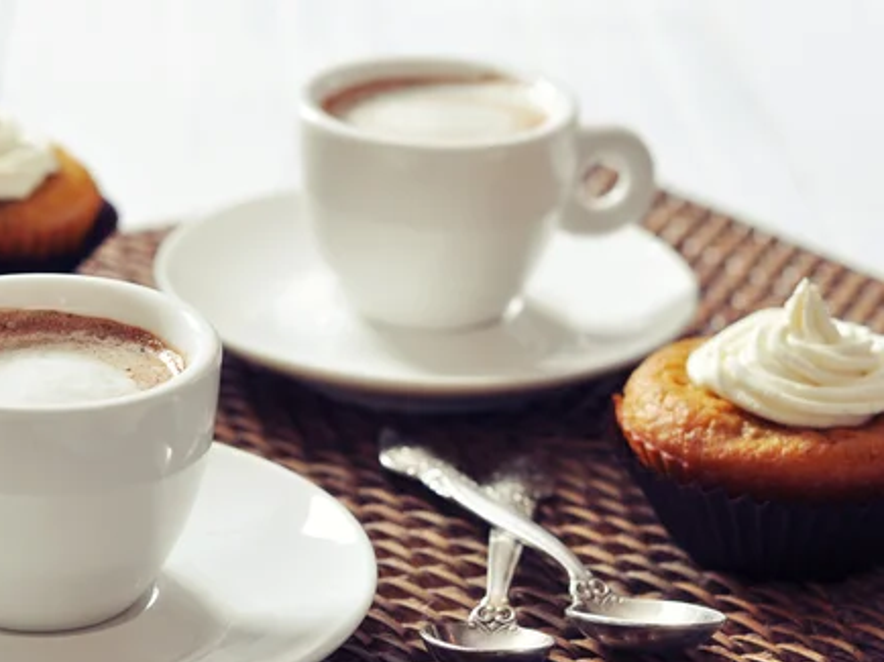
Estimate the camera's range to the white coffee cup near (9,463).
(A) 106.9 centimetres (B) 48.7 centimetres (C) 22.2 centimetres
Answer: (B)
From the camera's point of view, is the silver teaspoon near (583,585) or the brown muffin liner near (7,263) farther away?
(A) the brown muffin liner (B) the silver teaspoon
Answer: (A)
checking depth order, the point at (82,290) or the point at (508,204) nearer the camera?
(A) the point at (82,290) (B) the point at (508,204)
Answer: (A)
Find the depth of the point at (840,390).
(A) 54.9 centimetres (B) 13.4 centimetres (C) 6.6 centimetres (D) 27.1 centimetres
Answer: (A)
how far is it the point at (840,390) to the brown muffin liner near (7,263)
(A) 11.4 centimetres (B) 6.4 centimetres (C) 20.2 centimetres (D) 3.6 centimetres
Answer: (C)
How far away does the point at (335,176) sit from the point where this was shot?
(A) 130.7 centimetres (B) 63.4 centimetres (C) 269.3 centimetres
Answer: (B)
